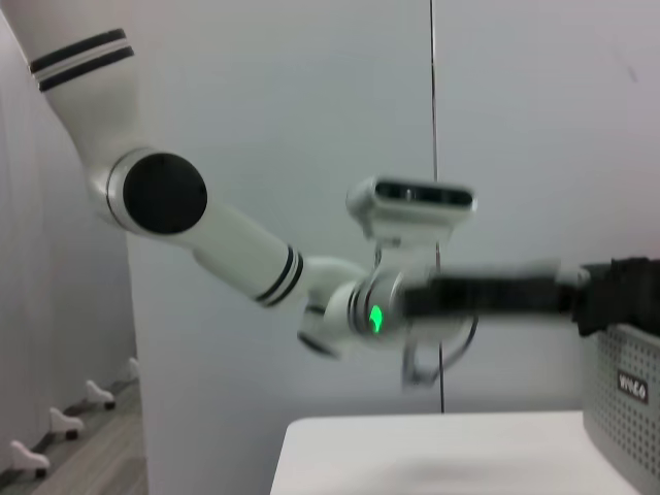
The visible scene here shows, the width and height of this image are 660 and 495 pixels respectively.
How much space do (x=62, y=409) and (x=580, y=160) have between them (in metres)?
2.658

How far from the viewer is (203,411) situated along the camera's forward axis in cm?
84.9

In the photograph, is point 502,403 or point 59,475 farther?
point 59,475

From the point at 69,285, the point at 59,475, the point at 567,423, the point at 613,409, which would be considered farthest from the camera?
the point at 69,285

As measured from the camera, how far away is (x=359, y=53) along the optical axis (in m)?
0.782

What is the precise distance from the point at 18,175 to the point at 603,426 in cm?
243.1

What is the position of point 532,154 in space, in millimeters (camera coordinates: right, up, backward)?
(248, 121, -794)

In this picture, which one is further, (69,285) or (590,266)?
(69,285)

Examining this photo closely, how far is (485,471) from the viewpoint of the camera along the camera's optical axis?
0.654m

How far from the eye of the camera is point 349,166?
803 millimetres

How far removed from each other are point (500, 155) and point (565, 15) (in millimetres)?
181

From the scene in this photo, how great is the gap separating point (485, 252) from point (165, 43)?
484 mm

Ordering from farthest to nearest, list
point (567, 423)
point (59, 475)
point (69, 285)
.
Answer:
point (69, 285), point (59, 475), point (567, 423)

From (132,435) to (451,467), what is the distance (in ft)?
7.635

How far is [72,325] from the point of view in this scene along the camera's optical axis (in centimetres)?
289.2

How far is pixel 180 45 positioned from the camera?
78.6 cm

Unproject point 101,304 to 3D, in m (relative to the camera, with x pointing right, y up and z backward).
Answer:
(-1.180, -0.277, -3.153)

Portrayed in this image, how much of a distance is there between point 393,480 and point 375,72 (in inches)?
18.87

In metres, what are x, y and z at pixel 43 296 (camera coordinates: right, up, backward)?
(-1.235, -0.198, -2.657)

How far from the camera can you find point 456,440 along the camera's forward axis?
73.1 centimetres

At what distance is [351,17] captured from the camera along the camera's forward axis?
0.775m

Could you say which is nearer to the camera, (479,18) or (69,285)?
(479,18)

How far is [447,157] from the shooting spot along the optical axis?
799 mm
